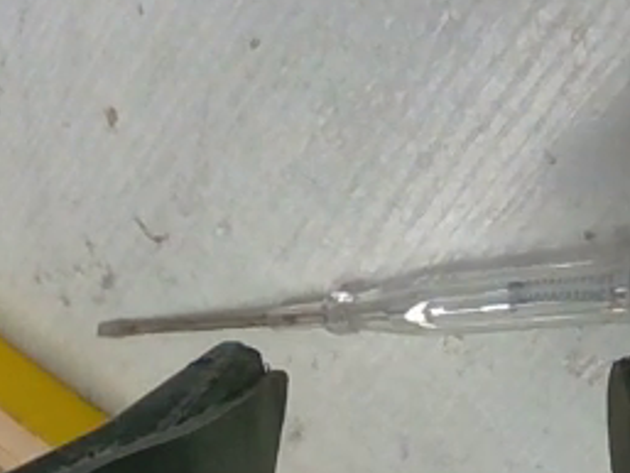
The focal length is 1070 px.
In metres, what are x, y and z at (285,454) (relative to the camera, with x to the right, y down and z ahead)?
(-0.006, 0.053, 0.260)

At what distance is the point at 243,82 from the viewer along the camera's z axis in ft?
0.788

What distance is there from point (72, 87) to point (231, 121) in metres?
0.042

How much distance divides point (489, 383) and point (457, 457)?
0.066ft

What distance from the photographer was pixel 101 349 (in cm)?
27.6

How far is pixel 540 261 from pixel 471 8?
0.177 feet

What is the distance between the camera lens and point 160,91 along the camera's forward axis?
25.0 centimetres

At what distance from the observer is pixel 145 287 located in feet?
0.872

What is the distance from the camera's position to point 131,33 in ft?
0.819

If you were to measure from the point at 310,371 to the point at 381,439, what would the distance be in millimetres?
23

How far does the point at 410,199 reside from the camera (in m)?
0.229

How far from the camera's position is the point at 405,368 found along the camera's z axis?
0.240 metres

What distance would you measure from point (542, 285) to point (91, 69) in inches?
4.58

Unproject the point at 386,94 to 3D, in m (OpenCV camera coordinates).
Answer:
(0.016, -0.030, 0.226)

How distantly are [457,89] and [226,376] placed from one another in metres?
0.110

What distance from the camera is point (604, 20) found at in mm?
202

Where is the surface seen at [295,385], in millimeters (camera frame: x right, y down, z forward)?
(-4, 35, 254)

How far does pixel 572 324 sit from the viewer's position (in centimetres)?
22.1
